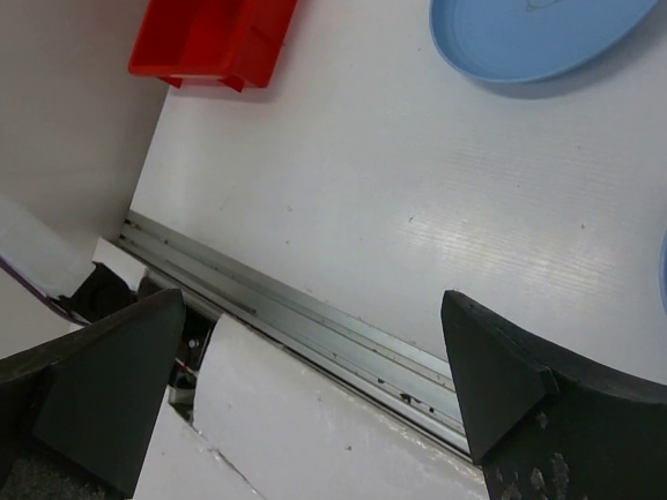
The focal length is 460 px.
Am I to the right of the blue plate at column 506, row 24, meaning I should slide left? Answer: no
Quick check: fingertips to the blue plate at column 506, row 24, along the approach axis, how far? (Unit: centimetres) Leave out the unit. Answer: 32.3
